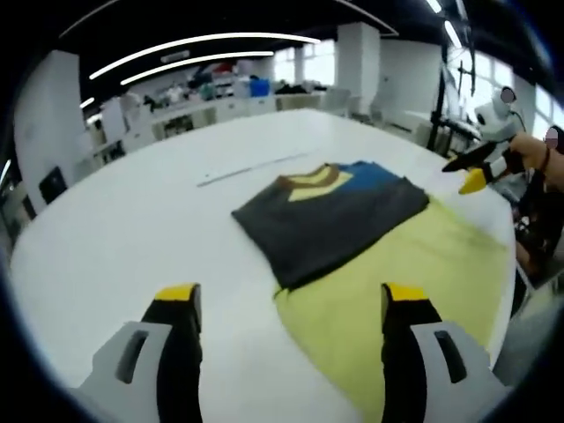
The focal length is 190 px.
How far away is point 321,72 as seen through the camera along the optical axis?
4399 millimetres

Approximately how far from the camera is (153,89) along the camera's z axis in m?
3.72

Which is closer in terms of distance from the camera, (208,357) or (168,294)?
(168,294)

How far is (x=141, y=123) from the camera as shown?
1.35m

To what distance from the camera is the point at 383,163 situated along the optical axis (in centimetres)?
42.4

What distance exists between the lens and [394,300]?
8.0 cm

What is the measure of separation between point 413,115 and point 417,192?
6.736ft

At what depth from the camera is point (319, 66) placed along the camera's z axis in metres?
4.34

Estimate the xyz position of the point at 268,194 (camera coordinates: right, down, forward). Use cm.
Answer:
(-3.6, -2.4, 31.9)

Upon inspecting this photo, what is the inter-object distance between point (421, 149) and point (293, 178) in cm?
54.7

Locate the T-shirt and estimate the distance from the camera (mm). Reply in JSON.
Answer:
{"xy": [339, 220], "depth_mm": 260}

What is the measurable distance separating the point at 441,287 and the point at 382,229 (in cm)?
12.0

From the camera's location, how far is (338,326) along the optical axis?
0.15 m

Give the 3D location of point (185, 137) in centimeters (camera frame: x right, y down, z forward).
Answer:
(-46.8, -31.7, 70.8)

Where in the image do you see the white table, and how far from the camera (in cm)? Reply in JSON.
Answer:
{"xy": [132, 211], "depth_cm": 29.8}

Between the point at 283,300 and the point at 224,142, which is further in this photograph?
the point at 224,142

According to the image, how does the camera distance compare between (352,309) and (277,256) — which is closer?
(352,309)

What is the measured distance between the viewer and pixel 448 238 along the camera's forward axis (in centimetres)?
21.7

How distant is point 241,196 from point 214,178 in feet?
0.33
